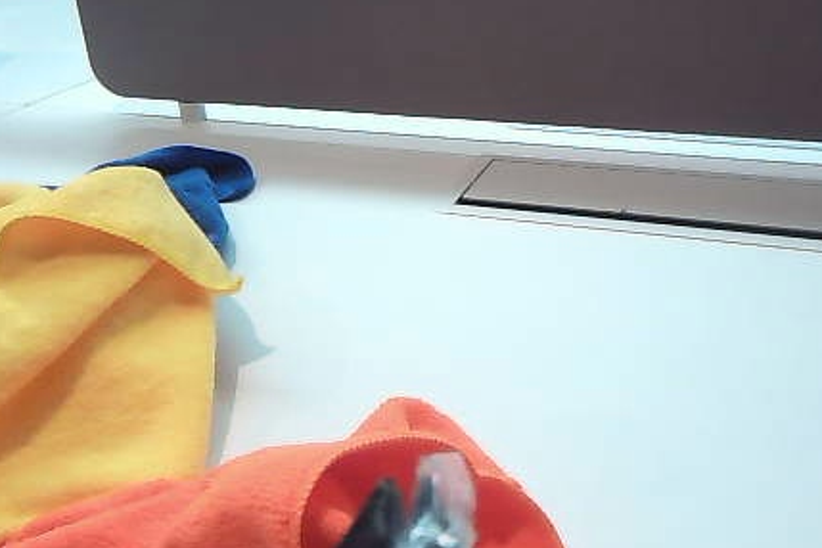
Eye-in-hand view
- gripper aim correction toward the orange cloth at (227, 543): left by 72 millimetres / down by 154 millimetres
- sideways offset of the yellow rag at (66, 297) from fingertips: left by 179 millimetres
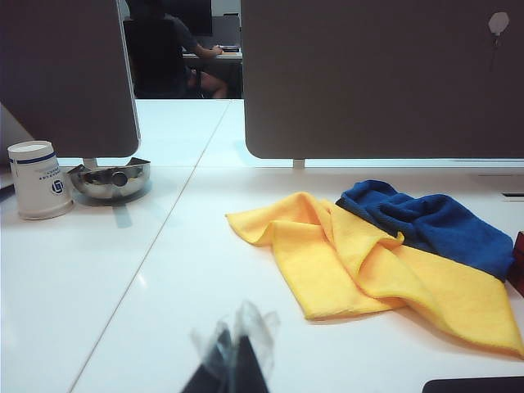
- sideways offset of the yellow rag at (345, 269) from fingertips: right by 89 millimetres
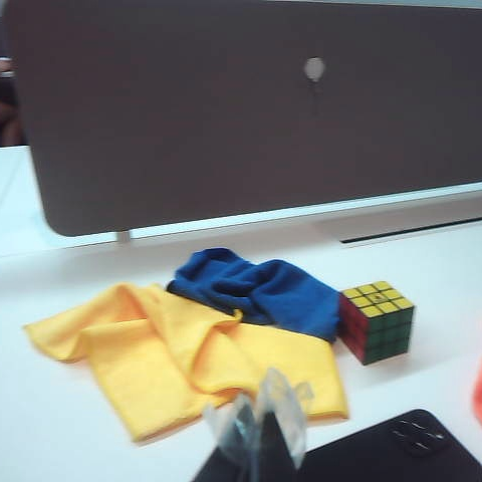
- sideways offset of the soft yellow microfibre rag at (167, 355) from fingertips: left by 127 millimetres
